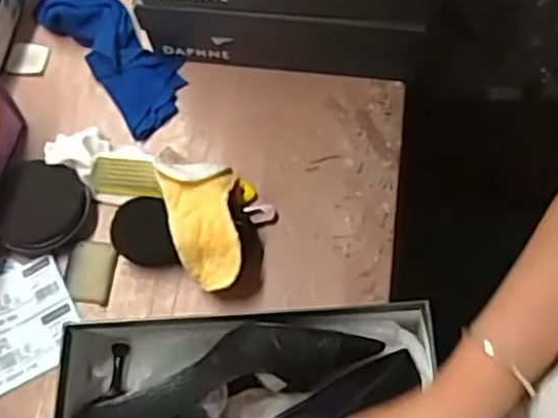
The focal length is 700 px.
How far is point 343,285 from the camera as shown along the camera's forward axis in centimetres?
65.8

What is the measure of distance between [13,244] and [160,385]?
0.217 meters

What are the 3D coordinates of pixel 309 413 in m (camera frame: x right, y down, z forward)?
(0.028, 0.172, 0.595)

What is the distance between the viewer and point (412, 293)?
1653 millimetres

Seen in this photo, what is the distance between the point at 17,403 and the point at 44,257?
134 millimetres

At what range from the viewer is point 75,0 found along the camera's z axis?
30.90 inches

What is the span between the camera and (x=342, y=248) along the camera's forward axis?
2.220 ft

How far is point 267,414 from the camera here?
1.953 ft

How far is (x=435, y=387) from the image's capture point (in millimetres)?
407

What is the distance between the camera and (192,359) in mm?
612

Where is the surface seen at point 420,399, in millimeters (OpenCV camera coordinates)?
(84, 111, 406)

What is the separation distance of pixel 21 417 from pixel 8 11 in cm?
42.3

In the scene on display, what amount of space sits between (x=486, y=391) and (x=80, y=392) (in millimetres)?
354

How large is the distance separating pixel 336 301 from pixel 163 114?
0.275 metres

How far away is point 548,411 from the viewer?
14.90 inches

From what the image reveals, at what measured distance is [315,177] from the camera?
0.714 metres

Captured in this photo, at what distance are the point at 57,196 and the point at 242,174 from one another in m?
0.179

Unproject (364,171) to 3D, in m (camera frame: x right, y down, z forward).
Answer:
(0.090, -0.039, 0.710)
